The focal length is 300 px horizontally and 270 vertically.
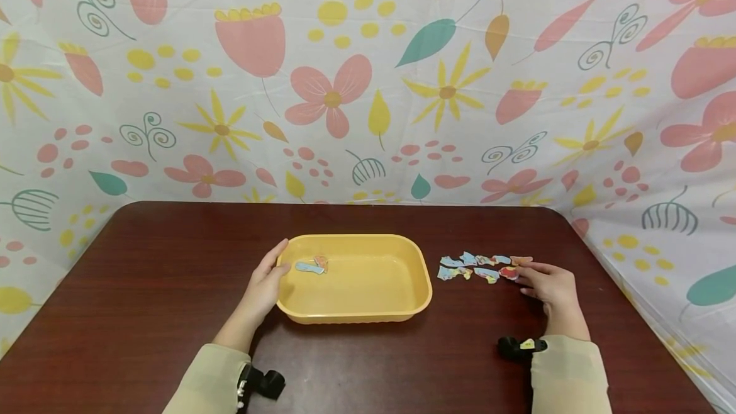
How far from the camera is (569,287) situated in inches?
19.01

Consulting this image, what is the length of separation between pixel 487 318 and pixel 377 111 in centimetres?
42.3

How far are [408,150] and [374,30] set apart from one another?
0.737 ft

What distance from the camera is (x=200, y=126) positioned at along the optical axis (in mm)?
479

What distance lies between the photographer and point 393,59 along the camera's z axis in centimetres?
42.1

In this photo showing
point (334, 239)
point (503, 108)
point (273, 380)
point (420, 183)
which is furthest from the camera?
point (420, 183)

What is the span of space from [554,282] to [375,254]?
0.972 feet

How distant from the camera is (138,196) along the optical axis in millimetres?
620

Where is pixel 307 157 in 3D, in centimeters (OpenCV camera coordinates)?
(-11.3, -10.3, 55.3)

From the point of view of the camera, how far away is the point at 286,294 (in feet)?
1.665

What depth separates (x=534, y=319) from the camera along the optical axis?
51.8cm

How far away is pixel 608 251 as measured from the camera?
0.620 metres

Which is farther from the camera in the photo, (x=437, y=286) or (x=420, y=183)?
(x=420, y=183)

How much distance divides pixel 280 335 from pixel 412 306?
0.718ft

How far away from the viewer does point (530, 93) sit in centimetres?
43.8

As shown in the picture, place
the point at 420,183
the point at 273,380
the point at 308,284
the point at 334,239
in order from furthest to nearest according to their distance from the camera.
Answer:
the point at 420,183
the point at 334,239
the point at 308,284
the point at 273,380

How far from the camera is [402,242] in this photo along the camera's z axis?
0.590 m

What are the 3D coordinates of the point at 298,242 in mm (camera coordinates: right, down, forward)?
(-124, 69, 522)

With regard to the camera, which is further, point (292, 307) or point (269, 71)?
point (292, 307)

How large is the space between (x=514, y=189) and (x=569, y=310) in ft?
0.965

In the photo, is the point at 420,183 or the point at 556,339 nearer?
the point at 556,339

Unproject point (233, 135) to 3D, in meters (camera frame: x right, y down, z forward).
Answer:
(-0.228, -0.135, 0.496)

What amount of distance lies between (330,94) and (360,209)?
0.324 metres
